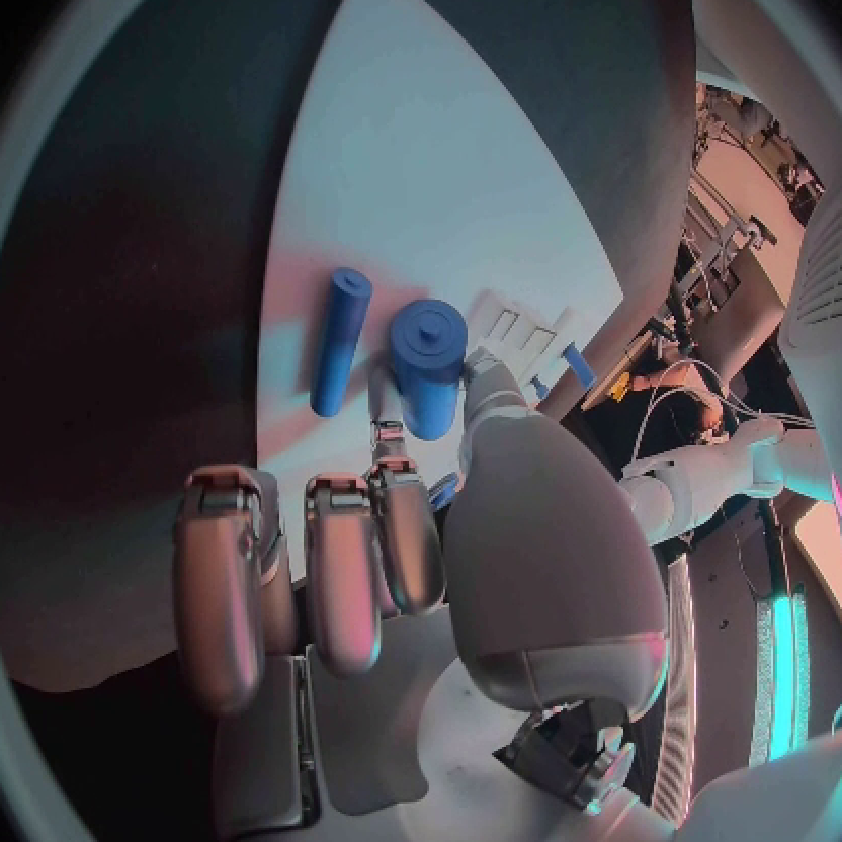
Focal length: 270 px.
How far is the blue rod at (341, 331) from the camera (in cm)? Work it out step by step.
True size ≈ 4.9 cm
Opposite edges: (324, 417), (354, 273)
Size in pixels = √((354 - 324)² + (417 - 273)²) = 147 px
Distance = focal length × true size / size in pixels = 270 × 4.9 / 147 = 9.0 cm
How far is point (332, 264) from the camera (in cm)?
7.8
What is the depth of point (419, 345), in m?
0.11
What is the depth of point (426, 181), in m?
0.07
